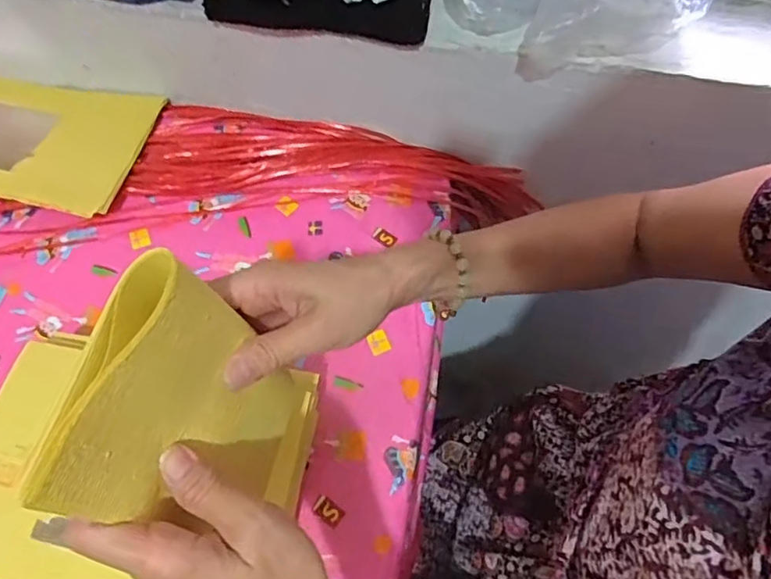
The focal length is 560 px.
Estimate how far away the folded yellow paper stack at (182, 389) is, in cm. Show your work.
Edges: (42, 438), (312, 438)
True size ~ 13.7 cm
Apparent size = 312 - 42 = 270 px
Distance from the camera = focal length * true size / apparent size = 560 * 13.7 / 270 = 28.4 cm
